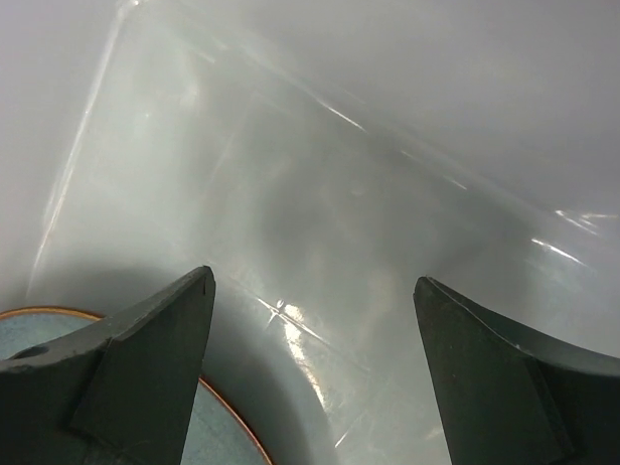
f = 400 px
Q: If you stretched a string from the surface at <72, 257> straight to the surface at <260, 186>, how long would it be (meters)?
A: 0.105 meters
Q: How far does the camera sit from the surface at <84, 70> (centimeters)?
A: 16.2 centimeters
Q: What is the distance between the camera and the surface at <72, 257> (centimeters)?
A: 19.2 centimeters
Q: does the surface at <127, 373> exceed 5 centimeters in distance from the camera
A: Yes
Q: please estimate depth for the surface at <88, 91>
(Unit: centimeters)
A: 16.8 centimeters
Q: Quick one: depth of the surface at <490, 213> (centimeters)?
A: 13.9 centimeters
